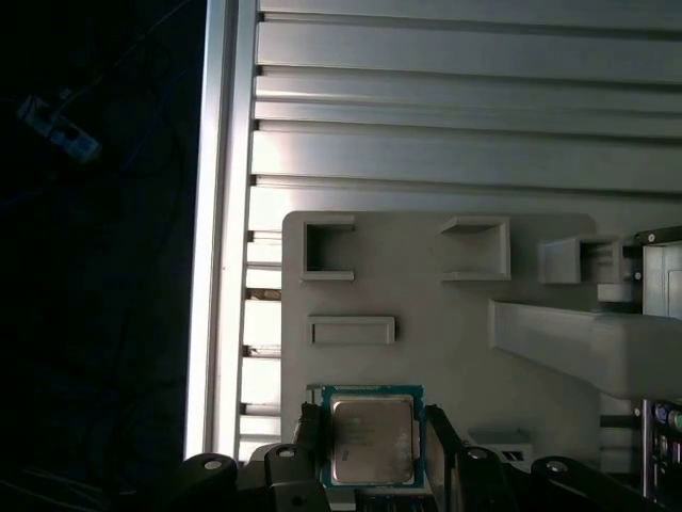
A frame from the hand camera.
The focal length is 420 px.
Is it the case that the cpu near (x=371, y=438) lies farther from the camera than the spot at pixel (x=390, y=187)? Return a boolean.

False

